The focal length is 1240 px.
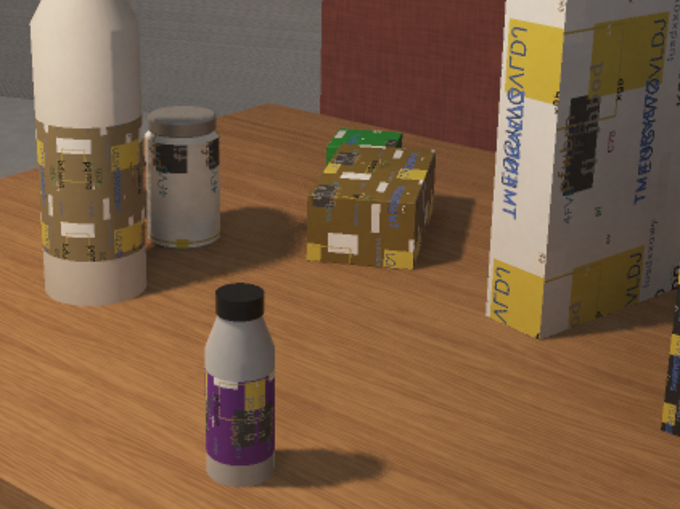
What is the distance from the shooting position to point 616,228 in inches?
40.10

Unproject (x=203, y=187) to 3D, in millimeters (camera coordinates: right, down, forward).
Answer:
(-126, -62, 1136)

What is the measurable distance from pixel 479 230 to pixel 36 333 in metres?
0.462

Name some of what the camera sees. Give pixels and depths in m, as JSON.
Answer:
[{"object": "jar", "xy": [182, 179], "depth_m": 1.125}, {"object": "box", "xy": [372, 206], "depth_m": 1.112}, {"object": "bottle", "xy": [240, 389], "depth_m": 0.757}]

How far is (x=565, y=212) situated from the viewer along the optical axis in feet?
3.178

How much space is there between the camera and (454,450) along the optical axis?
32.77 inches

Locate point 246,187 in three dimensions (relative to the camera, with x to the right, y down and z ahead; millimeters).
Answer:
(-101, -73, 1341)

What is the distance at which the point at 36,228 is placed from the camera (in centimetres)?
120.5

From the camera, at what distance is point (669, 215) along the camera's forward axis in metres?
1.062

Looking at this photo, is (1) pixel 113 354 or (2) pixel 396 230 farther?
(2) pixel 396 230

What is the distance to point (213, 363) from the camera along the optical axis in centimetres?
75.8

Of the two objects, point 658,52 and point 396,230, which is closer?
point 658,52

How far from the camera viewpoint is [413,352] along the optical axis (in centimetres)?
96.9

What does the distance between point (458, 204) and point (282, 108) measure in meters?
0.436

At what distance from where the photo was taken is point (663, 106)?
3.318ft

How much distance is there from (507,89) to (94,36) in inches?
12.77

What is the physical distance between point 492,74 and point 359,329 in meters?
0.692
